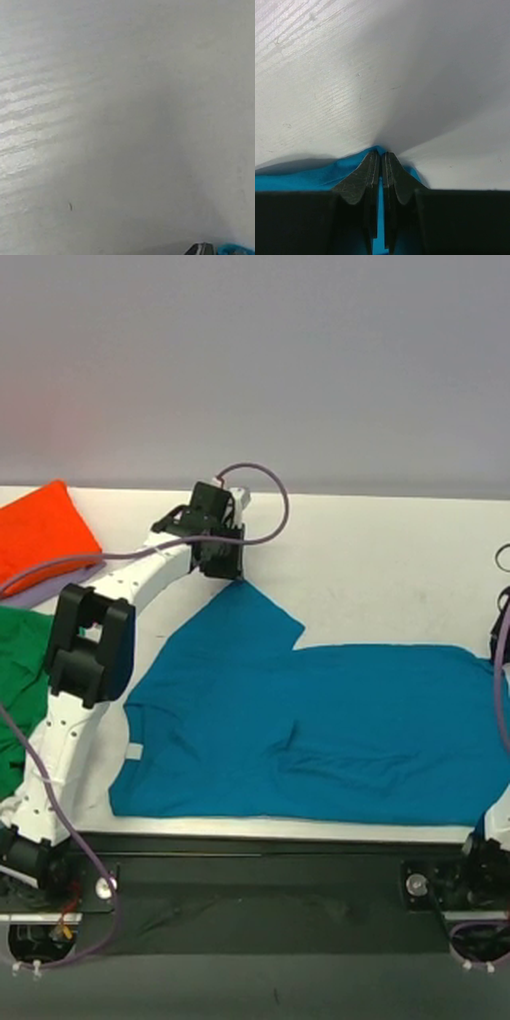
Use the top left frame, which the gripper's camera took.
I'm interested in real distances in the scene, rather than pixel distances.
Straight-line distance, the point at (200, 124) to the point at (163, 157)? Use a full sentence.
Measured point to point, the point at (200, 124) and the point at (163, 157) are 14 mm apart.
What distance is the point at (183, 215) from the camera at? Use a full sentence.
Looking through the camera, the point at (183, 215) is about 146 mm away.
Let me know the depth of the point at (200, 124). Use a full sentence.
The image puts the point at (200, 124) at a depth of 144 mm.
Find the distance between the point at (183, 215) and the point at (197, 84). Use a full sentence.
The straight-line distance between the point at (183, 215) and the point at (197, 84) is 38 mm.
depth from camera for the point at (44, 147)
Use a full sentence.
Looking through the camera, the point at (44, 147) is about 143 mm away.
